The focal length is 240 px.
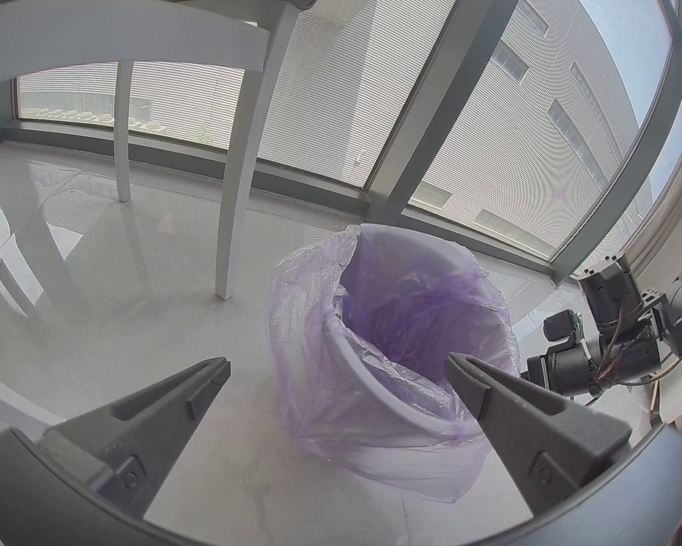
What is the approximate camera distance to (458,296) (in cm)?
26.7

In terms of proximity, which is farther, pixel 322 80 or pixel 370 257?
pixel 322 80

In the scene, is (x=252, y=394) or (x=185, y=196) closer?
(x=252, y=394)

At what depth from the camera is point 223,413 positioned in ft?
0.892

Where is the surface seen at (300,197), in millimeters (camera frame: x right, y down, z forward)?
(-119, -221, 669)

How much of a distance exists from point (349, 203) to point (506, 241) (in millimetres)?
905

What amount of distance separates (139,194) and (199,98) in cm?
30.9

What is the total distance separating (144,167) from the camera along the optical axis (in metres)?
0.491

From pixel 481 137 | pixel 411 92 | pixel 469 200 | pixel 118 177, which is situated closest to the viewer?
pixel 118 177

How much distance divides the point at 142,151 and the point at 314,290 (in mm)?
697

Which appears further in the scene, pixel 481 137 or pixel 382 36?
pixel 481 137

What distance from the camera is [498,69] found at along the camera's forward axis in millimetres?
487

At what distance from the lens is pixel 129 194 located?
1.325 ft

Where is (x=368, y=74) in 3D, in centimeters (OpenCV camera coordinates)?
(8.0, -52.6, 50.1)

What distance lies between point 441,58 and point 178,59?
0.649 meters

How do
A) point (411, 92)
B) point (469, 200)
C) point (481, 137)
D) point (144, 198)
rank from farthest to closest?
point (469, 200) → point (481, 137) → point (411, 92) → point (144, 198)

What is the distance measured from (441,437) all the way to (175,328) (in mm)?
361

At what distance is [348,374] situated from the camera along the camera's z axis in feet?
0.455

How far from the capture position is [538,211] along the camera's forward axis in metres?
0.959

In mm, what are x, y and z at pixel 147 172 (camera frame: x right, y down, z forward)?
(-529, -259, 489)

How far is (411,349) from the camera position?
0.297m

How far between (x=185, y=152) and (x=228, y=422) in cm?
64.2

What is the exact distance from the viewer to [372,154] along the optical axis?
677 millimetres
